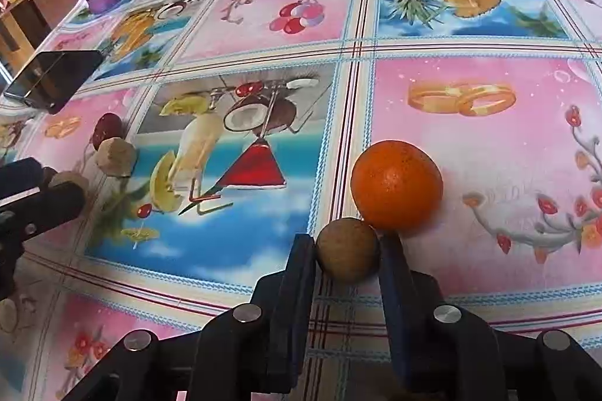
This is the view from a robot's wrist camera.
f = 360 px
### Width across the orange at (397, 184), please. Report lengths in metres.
Looks like 0.032 metres.

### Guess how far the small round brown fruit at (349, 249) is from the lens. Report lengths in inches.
Estimated at 4.5 inches.

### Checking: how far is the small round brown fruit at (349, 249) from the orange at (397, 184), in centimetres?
~2.6 centimetres

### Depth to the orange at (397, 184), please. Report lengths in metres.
Its depth is about 0.115 metres.

